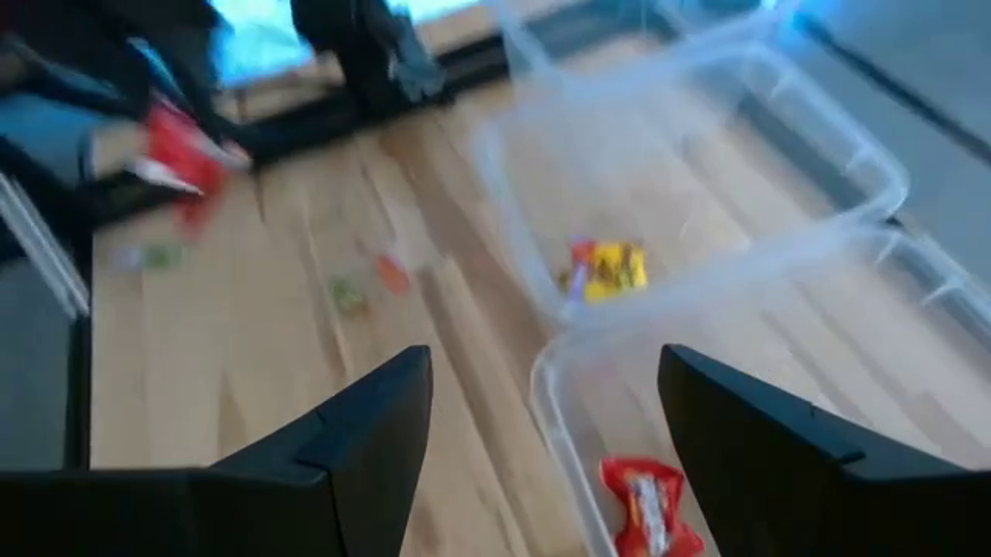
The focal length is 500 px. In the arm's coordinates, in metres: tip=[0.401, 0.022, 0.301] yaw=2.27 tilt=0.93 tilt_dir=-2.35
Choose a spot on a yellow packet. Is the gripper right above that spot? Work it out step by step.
Yellow packet: at (609, 265)
Going straight down, the gripper lands at: (566, 528)
Gap right in the image ≈ 0.051 m
Gap up in the image ≈ 0.204 m
Image right, in the arm's axes = (cos(yaw), sin(yaw)) = (cos(2.27), sin(2.27)) = (-0.644, 0.765)
Image up, in the arm's axes = (-sin(yaw), cos(yaw)) = (-0.765, -0.644)
Move = gap right · image right + gap up · image up = 0.051 · (-0.644, 0.765) + 0.204 · (-0.765, -0.644) = (-0.189, -0.092) m
New position = tip + move = (0.401, 0.022) + (-0.189, -0.092) = (0.212, -0.070) m
Length of the move = √((-0.189)² + (-0.092)²) = 0.210 m
Lined up (within 0.02 m)? 0.210 ≥ 0.02, so no
